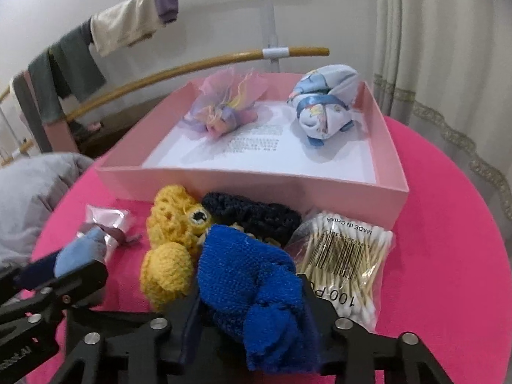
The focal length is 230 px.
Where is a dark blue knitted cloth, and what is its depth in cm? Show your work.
Pixel: (249, 285)
Endpoints: (211, 314), (301, 285)
Span in the image = √((301 - 211)² + (314 - 285)²) = 95 px
Physical span ≈ 4.2 cm
Depth = focal length · physical span / span in the image = 230 · 4.2 / 95 = 10.2 cm
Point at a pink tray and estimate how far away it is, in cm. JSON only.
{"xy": [377, 203], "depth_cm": 13.9}
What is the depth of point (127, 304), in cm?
15.0
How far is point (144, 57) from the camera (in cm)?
100.0
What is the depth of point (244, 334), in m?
0.085
